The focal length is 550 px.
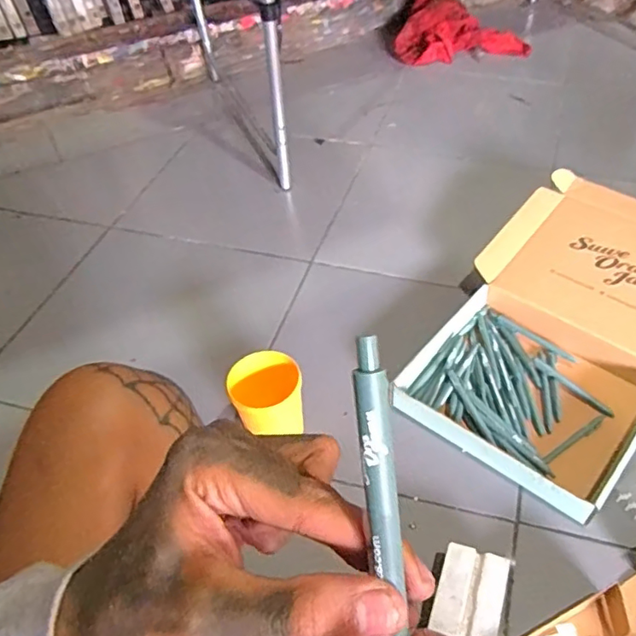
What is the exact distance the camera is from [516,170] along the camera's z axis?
1.05 m

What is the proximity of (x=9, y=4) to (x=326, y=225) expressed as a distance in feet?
2.85

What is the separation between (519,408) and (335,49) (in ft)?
3.85

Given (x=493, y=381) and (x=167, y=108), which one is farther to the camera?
(x=167, y=108)

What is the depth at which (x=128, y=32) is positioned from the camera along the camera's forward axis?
1.40 m

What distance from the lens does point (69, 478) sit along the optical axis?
378mm

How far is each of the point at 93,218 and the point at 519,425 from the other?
33.76 inches

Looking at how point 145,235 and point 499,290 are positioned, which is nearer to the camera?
point 499,290

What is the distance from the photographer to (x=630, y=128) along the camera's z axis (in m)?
1.34

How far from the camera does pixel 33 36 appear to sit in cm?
136.2

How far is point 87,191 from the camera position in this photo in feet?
3.83

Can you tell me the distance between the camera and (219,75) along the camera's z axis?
4.917 feet

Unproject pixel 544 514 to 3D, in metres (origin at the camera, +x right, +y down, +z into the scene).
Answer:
(0.285, 0.246, 0.647)

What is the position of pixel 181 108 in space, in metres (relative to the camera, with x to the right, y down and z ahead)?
(-0.301, -0.469, 1.359)

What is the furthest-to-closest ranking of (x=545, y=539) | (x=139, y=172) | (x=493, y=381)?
(x=139, y=172) > (x=493, y=381) > (x=545, y=539)

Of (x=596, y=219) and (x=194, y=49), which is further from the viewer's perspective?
(x=194, y=49)

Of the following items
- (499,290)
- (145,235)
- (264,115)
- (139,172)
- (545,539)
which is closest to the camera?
(545,539)

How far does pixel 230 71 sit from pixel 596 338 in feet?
3.80

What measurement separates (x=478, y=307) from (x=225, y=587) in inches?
29.35

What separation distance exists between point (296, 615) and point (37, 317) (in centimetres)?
92.6

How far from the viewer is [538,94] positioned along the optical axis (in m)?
1.36

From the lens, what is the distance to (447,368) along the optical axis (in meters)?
0.78

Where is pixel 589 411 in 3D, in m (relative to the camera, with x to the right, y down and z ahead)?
(0.382, 0.130, 0.729)
